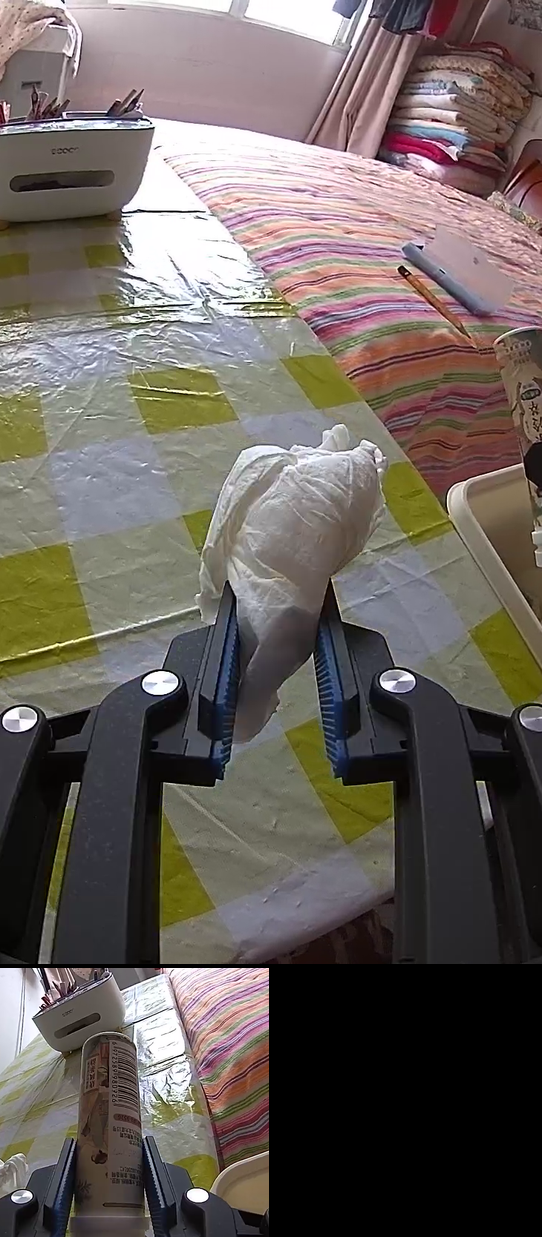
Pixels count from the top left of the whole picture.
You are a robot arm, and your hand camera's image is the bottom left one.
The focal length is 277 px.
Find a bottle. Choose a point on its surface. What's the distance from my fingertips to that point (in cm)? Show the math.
Where the fingertips would meet: at (111, 1151), depth ≈ 12.9 cm
Bottle: at (109, 1120), depth ≈ 11.2 cm
Ahead = object depth - fingertip depth = 11.2 - 12.9 = -1.7 cm
Right of the fingertips ≈ -0.1 cm
Down from the fingertips ≈ -1.8 cm
Total distance = √(ahead² + right² + down²) = √((-1.7)² + (-0.1)² + (-1.8)²) = 2.5 cm
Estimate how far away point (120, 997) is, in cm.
60.3
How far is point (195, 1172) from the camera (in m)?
0.199
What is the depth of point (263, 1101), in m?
0.287
